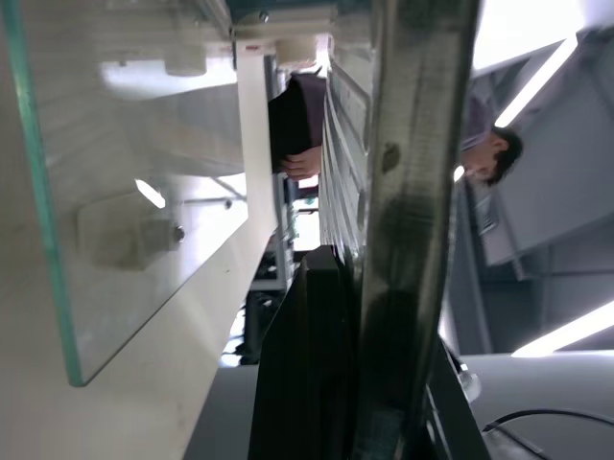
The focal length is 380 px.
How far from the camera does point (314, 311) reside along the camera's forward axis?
6.6cm

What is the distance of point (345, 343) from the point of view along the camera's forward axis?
2.45 inches

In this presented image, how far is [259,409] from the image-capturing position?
6.0 centimetres

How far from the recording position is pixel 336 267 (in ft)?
0.25

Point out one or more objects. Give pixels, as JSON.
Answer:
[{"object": "person", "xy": [489, 154]}]

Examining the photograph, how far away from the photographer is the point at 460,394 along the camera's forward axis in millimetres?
66

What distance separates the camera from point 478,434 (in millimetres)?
62
